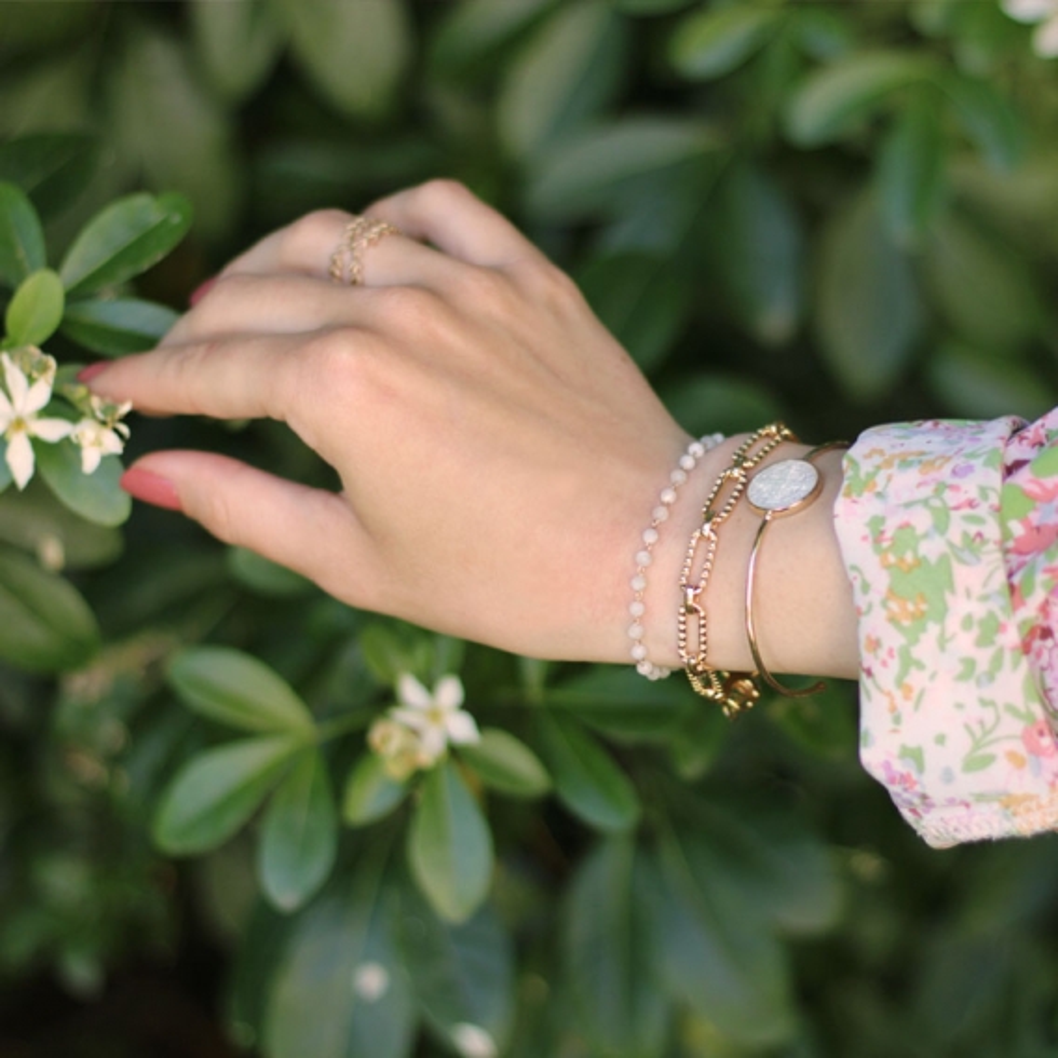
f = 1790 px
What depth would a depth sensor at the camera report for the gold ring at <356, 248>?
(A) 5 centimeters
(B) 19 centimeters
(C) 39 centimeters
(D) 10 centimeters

C

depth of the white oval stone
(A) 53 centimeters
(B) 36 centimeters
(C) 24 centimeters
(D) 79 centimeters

B

